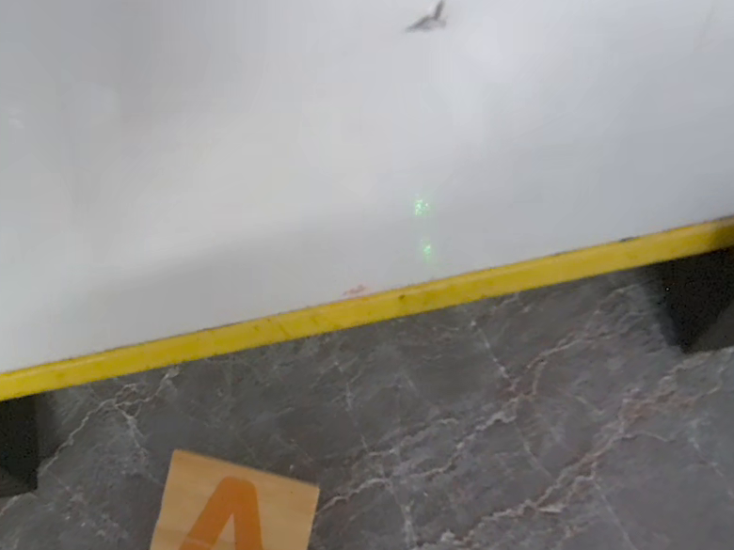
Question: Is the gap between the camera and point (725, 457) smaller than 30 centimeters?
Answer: yes

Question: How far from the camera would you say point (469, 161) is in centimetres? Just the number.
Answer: 11.4

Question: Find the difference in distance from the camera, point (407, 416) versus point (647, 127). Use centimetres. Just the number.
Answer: 2.0

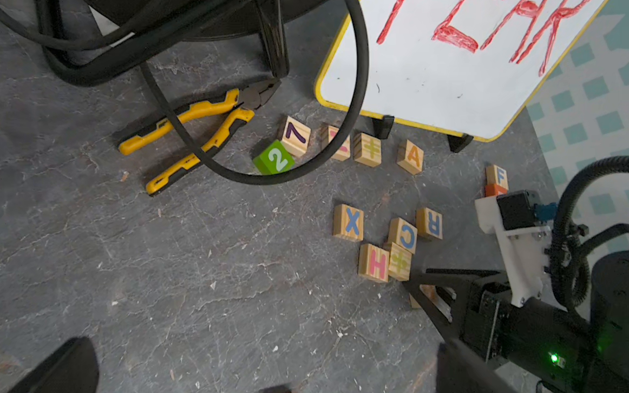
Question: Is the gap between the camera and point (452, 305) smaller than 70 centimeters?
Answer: yes

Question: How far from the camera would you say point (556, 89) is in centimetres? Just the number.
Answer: 72.9

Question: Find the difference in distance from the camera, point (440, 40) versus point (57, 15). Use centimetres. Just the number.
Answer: 14.8

